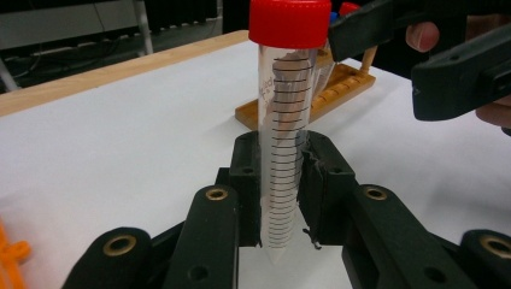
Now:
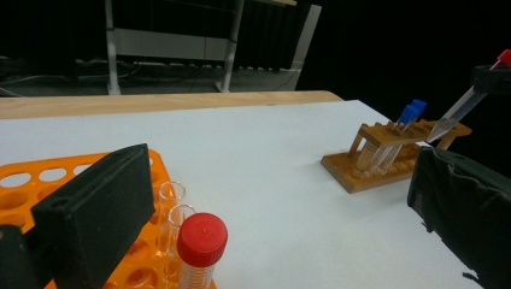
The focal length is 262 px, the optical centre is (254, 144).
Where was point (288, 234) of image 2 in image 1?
hidden
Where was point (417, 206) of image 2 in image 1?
on the gripper
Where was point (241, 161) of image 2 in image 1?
[133, 147]
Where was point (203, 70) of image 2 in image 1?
[119, 43]
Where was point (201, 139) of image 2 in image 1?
[76, 133]
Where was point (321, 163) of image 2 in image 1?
[235, 118]
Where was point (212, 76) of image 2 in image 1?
[133, 47]
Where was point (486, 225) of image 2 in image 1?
on the gripper
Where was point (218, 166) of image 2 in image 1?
[100, 163]
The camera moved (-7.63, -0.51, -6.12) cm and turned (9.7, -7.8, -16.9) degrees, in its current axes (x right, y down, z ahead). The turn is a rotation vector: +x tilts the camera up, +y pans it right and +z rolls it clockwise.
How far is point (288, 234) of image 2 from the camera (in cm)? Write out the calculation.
Same point in image 1: hidden, so can't triangulate
Depth by eye ~ 27.2 cm
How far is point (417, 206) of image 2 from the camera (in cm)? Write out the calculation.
Same point in image 1: it moves with the camera, so can't triangulate
Depth by eye ~ 7.9 cm
